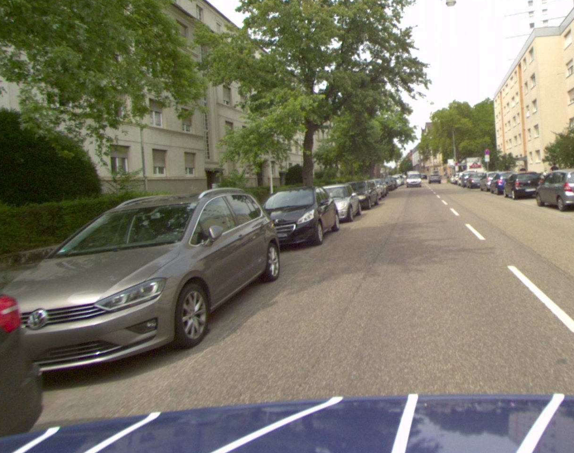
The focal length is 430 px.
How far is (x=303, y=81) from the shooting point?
97.6ft

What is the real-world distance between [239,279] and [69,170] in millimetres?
9330

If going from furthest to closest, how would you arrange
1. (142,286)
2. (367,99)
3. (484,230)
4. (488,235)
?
1. (367,99)
2. (484,230)
3. (488,235)
4. (142,286)

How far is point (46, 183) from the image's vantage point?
1309 cm

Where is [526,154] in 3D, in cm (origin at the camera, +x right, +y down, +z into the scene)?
(2995, -876, 4793)

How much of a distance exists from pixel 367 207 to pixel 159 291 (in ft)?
53.7

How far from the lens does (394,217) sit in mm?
16055

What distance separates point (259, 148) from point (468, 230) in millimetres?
13096

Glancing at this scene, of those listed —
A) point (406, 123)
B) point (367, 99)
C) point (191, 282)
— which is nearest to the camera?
point (191, 282)

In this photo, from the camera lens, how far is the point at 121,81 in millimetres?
8762

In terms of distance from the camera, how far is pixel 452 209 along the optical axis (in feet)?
59.2

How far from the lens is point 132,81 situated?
7.50 metres

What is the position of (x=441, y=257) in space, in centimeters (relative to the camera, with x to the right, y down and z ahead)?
(307, 65, 819)

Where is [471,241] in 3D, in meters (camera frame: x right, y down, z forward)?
(4.41, 0.41, 9.70)

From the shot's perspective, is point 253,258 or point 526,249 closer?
point 253,258

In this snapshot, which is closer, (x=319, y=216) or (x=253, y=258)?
(x=253, y=258)

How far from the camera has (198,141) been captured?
110ft

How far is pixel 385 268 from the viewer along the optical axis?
763cm

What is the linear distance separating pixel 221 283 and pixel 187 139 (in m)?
27.9

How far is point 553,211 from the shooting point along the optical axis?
14.6 m

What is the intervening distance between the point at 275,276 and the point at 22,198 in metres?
8.13

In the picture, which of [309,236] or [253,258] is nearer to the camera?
[253,258]

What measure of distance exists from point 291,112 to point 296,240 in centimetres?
1296
